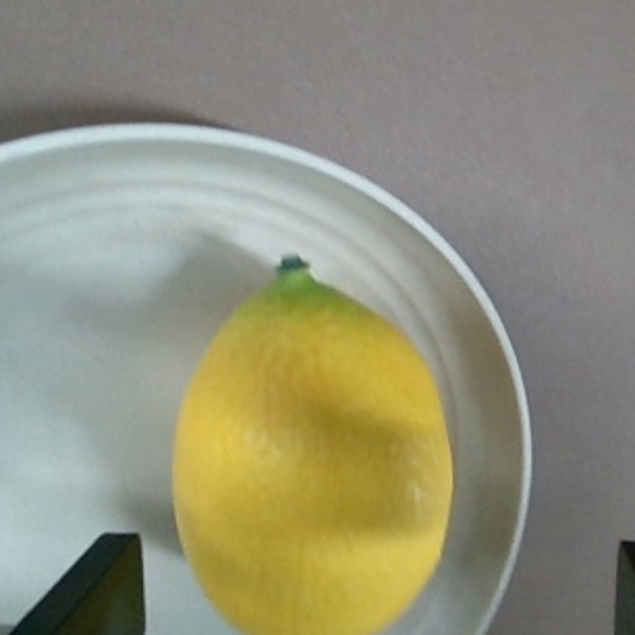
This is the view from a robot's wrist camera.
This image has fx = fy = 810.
**Question:** Set the gripper width for the small yellow lemon at (312, 463): how wide is it? Measure in m. Use a full sentence.
**Answer:** From the image, the width of the small yellow lemon at (312, 463) is estimated at 0.066 m.

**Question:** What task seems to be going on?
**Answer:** Picking up or placing a lemon

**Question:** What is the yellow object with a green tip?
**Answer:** It looks like a lemon, possibly a fake one.

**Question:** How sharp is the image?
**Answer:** Slightly blurry and grainy

**Question:** Can you tell how far the small yellow lemon at (312, 463) is from the camera? Measure in m. Use a full sentence.
**Answer:** From where the picture was taken, the small yellow lemon at (312, 463) is about 0.156 m away.

